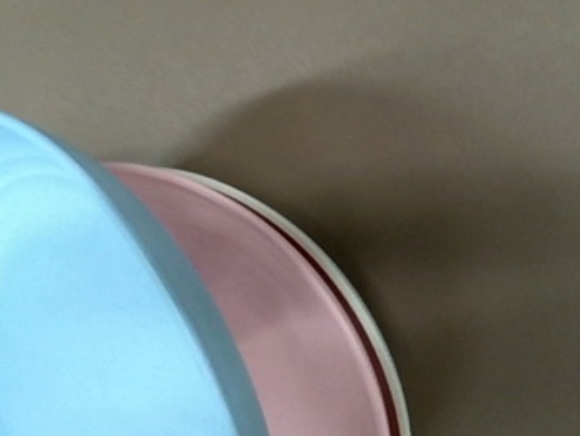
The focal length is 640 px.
Where along the depth axis is the blue plate near (52, 388), counting from the camera, in centimeters? Reply in plain English.

It's about 22cm away.

Where along the depth axis is the beige plate near (393, 423), counting from the camera, in centimeters? Reply in plain English.

Somewhere near 20cm.

At what distance from the camera does pixel (77, 125) appear, in centimeters? Reply in plain English.

Its depth is about 28cm.

what depth is the pink plate near (323, 373) at
(in centimeters) Reply in plain English.

21cm or so.

Tell me: pixel (241, 267) or pixel (24, 80), which is nearer the camera? Reply in plain English.

Should be pixel (241, 267).

